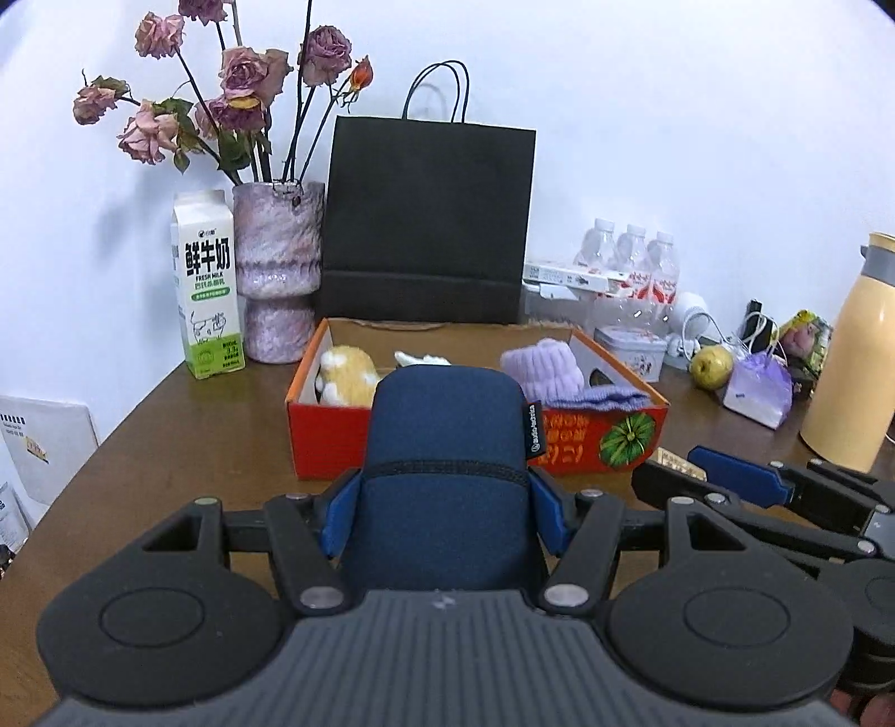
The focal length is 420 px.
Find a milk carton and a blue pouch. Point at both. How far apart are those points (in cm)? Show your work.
Milk carton: pixel (208, 286), depth ≈ 43.9 cm
Blue pouch: pixel (448, 465), depth ≈ 13.4 cm
Offset across the image ≈ 31.6 cm
Depth offset = 43.9 - 13.4 = 30.5 cm
Total distance = sqrt(offset across the image^2 + depth offset^2) = sqrt(31.6^2 + 30.5^2) = 43.9 cm
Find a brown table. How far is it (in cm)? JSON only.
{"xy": [185, 425], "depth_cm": 37.0}
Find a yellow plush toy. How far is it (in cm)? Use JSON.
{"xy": [347, 374], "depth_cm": 37.3}
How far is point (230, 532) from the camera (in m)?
0.087
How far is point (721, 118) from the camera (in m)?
0.543
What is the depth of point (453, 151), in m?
0.457
